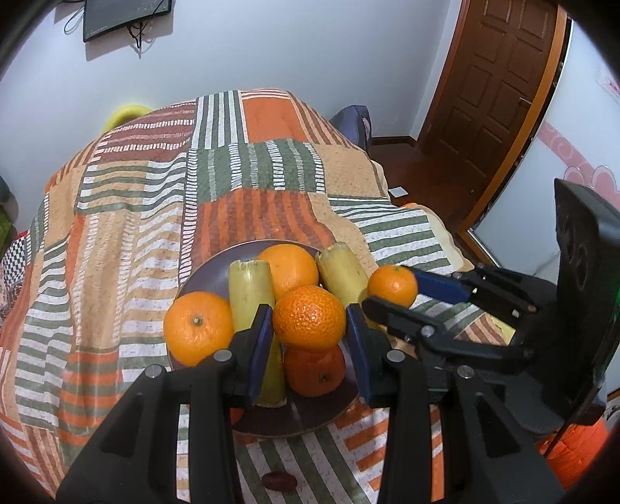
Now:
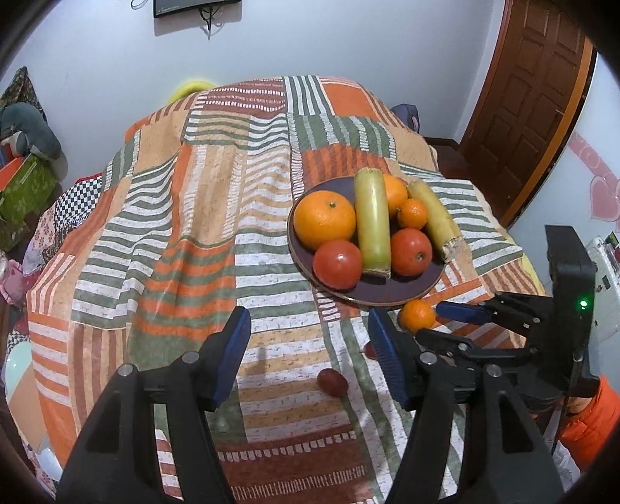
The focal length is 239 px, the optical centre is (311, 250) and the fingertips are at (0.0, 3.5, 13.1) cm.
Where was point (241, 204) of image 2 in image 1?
[127, 296]
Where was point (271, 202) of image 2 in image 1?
[155, 294]
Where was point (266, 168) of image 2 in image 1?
[152, 241]
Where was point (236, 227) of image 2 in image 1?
[120, 332]
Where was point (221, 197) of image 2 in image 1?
[110, 286]
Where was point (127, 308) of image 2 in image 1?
[52, 421]
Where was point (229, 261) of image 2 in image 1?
[118, 376]
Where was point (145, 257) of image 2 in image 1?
[53, 365]
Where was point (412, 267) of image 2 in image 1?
[317, 388]
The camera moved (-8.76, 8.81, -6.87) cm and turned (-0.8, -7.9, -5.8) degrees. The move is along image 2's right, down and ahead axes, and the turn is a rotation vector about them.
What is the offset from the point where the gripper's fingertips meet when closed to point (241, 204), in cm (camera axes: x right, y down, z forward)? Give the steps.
Match in image 1: (127, 296)
Lens distortion: too large to triangulate
Depth: about 29.6 cm
Right of the camera: about -9.0 cm
Down from the camera: about -6.0 cm
From the fingertips = (right, down, depth) - fingertips = (-9.0, -6.0, 29.6) - (0.0, 3.5, 13.1) = (-9.0, -9.5, 16.5) cm
Is that point where the fingertips would close? no
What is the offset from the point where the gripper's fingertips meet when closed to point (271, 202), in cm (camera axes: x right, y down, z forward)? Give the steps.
Match in image 1: (155, 294)
Lens distortion: too large to triangulate
Depth: about 30.2 cm
Right of the camera = (x - centre x) * depth / focal length = (271 - 311) * 30.2 / 239 = -5.1 cm
Down from the camera = (y - centre y) * depth / focal length = (202 - 250) * 30.2 / 239 = -6.1 cm
From the fingertips = (right, down, depth) - fingertips = (-5.1, -6.1, 30.2) - (0.0, 3.5, 13.1) = (-5.1, -9.6, 17.1) cm
Is that point where the fingertips would close? no
